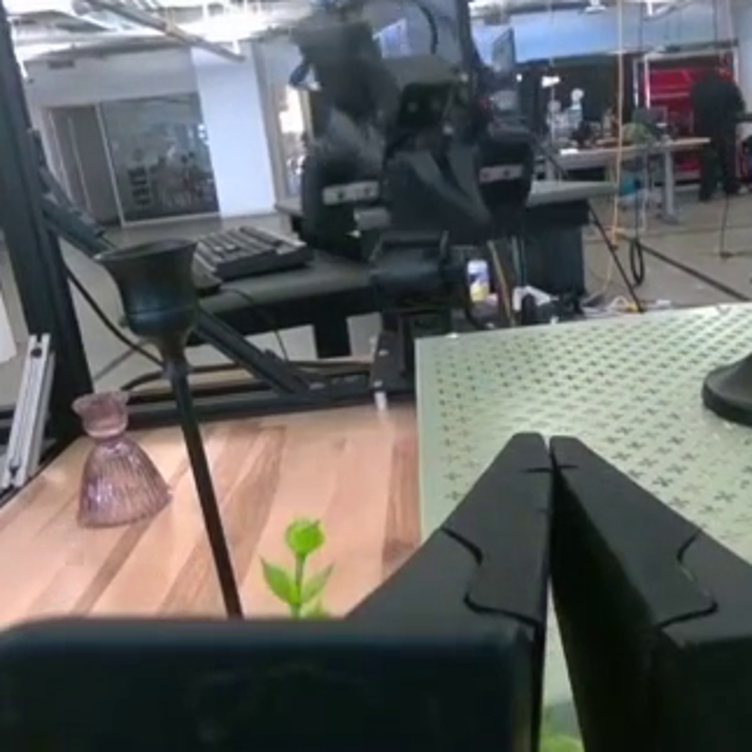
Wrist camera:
Operator check: the black stem at [178, 369] left or right of TCP?
Left
Operator check: the black holder at [145, 266] left or right of TCP?
Left
